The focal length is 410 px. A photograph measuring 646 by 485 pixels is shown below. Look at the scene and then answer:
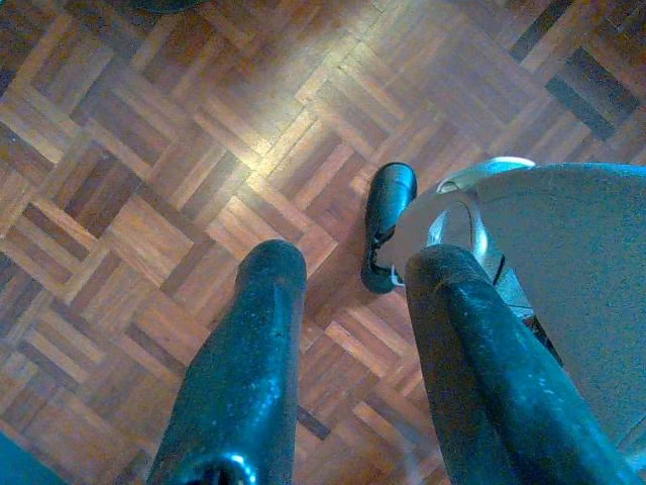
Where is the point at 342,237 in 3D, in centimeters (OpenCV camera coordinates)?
(2.6, -1.0, 63.8)

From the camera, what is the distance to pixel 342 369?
668 millimetres

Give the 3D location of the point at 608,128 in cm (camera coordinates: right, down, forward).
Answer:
(41.6, -17.1, 59.7)

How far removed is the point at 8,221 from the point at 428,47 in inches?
28.20

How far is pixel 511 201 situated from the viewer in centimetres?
19.9

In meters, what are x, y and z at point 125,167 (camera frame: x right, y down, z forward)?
(-0.315, -0.122, 0.641)

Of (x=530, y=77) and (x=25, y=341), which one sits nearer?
(x=530, y=77)

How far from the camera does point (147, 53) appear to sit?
61.5 cm

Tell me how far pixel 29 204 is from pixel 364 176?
541mm

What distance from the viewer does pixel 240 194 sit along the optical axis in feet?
2.09

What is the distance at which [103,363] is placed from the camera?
689 millimetres

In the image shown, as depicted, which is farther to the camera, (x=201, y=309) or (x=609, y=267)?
(x=201, y=309)

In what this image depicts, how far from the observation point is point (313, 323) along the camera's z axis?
66.0cm

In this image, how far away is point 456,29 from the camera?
588 millimetres

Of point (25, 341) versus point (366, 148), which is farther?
point (25, 341)

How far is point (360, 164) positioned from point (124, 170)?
0.37 m

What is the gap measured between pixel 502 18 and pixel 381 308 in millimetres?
463

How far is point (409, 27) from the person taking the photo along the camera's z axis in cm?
59.1

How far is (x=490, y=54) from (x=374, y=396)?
1.825 ft

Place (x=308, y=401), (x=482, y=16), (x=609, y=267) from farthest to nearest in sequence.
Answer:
1. (x=308, y=401)
2. (x=482, y=16)
3. (x=609, y=267)

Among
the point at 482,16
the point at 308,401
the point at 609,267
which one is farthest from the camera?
the point at 308,401

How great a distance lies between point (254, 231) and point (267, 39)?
0.944 feet

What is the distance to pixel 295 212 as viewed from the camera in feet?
2.09
